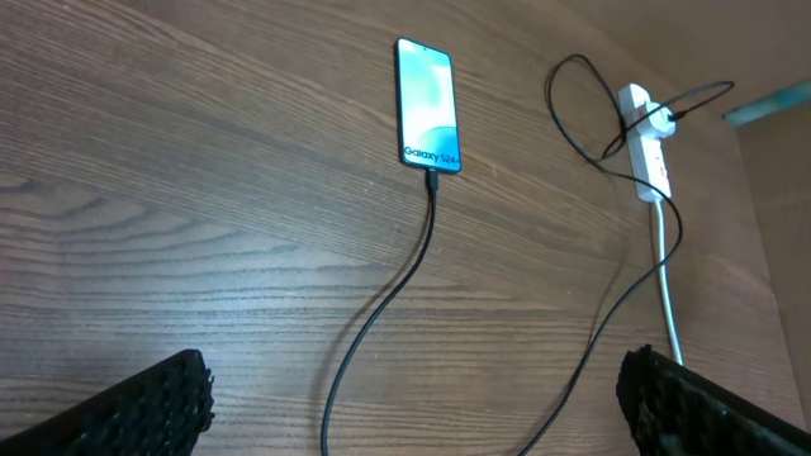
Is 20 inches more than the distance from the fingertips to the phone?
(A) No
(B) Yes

(B)

